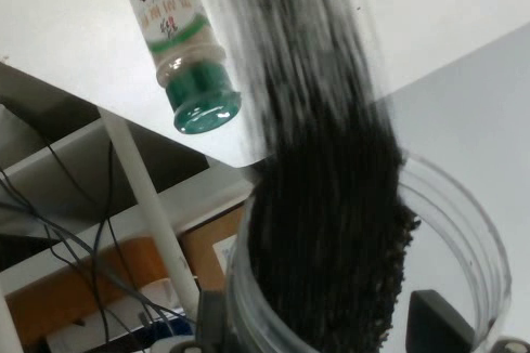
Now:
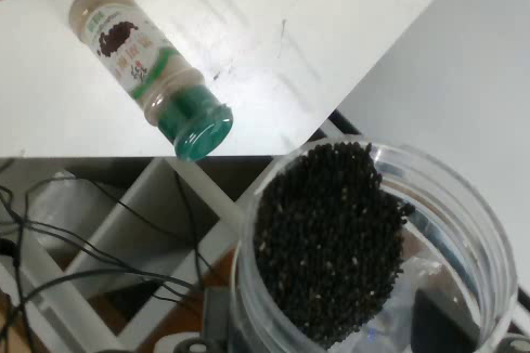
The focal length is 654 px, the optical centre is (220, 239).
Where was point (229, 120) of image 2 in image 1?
[237, 109]
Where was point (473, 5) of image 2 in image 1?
[436, 102]
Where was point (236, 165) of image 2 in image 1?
[170, 159]
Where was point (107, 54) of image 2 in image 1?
out of view
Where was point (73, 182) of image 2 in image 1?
out of view
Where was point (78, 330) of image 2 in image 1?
out of view
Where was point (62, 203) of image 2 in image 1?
out of view
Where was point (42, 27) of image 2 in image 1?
out of view
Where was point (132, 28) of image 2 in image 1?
out of view
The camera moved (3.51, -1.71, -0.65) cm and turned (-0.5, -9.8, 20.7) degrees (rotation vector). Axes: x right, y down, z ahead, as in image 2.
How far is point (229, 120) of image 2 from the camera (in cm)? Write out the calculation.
In image 1: (237, 109)
Lens distortion: small
Corrected for the turn = (237, 109) rotated by (0.5, 9.8, -20.7) degrees = (299, 84)
Shift in x = 299 - 229 = 70 px
Pixels from centre = 299 - 220 = 79 px
Depth = (focal length · move right - pixels from centre · move ahead) / shift = (654 · 3.51 - 79 · (-0.65)) / 70 = (2295.54 - (-51.35)) / 70 = 2346.89 / 70 = 33.5 cm
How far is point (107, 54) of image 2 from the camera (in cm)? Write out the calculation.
In image 1: out of view, so can't triangulate
Depth by eye ≈ 34.7 cm
